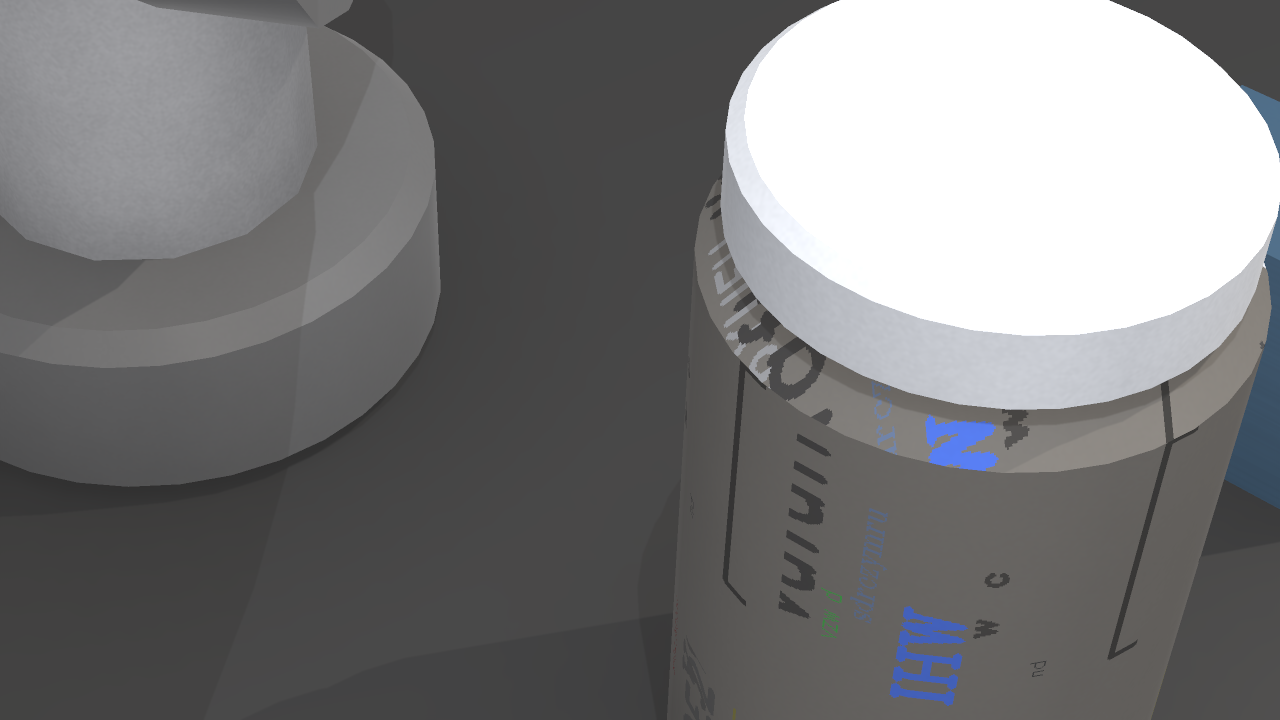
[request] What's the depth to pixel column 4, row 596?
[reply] About 361 millimetres.
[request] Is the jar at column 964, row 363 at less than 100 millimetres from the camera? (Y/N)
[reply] N.
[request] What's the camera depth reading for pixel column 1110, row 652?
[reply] About 279 millimetres.
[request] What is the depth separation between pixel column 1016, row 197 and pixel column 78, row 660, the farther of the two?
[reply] About 102 millimetres.
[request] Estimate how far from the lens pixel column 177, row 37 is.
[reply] About 338 millimetres.
